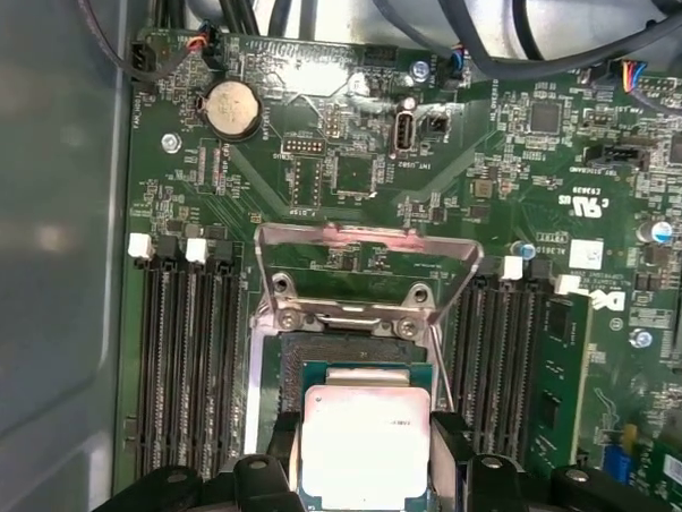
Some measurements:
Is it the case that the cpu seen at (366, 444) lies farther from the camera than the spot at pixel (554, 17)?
no
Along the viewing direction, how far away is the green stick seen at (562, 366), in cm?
16.1cm
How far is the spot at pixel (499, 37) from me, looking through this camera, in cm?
19.0cm
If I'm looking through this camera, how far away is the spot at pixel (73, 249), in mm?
147mm
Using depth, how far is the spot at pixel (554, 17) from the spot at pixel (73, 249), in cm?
21.0cm
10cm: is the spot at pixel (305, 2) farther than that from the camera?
yes
